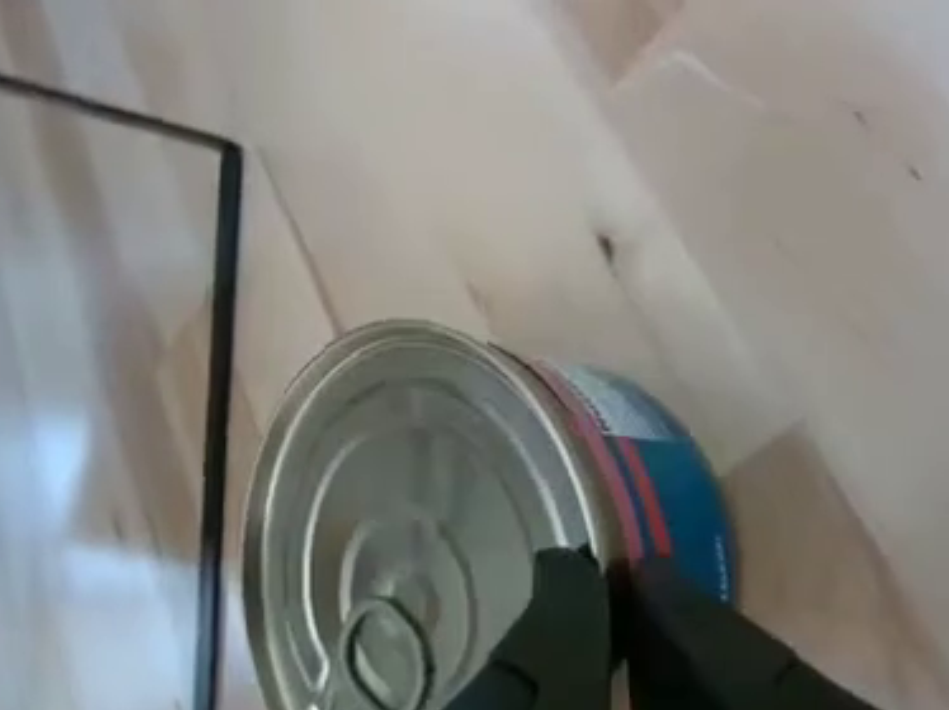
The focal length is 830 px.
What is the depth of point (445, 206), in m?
0.15
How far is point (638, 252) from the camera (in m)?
0.13
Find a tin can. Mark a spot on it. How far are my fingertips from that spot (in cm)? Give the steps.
Where the fingertips would meet: pixel (612, 598), depth ≈ 11.0 cm
Tin can: pixel (458, 457), depth ≈ 11.3 cm
Ahead = object depth − fingertip depth = 11.3 − 11.0 = 0.3 cm
Right of the fingertips ≈ -2.1 cm
Down from the fingertips ≈ -1.9 cm
Straight-line distance = √(ahead² + right² + down²) = √(0.3² + (-2.1)² + (-1.9)²) = 2.8 cm
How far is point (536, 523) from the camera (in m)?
0.10
